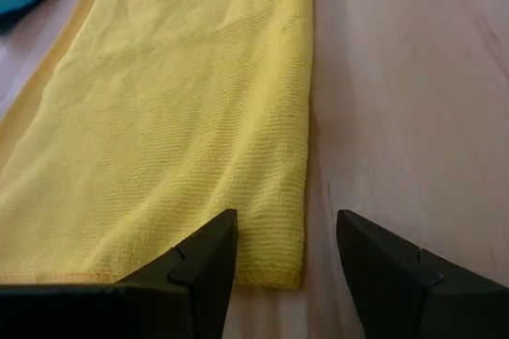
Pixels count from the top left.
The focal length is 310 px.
Is the arm lined up on the bright yellow microfiber towel near (150, 137), give or take 40 millimeters?
Answer: no
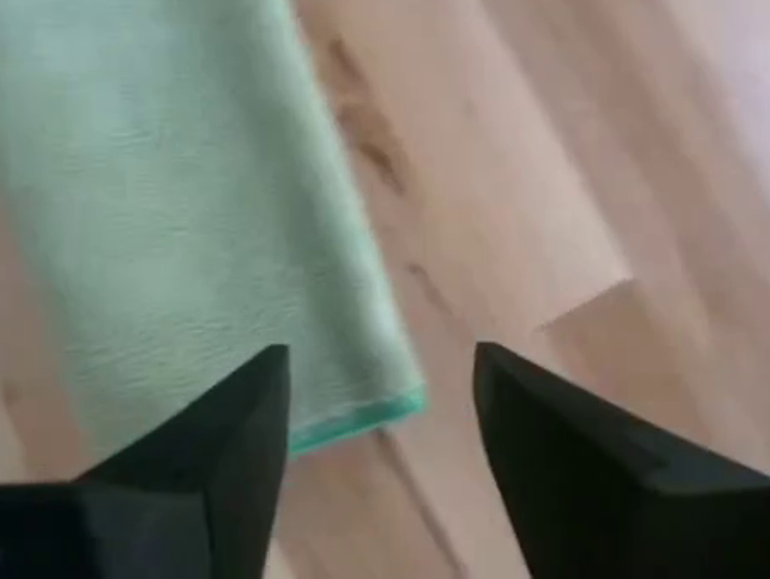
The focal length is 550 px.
Is the arm lined up on the teal hem near (365, 418), give or take 20 millimeters?
Answer: no
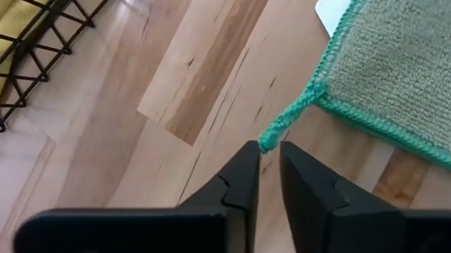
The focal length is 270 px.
Is the arm lined up on the green-stitched hem near (373, 124), give or take 31 millimeters?
Answer: no
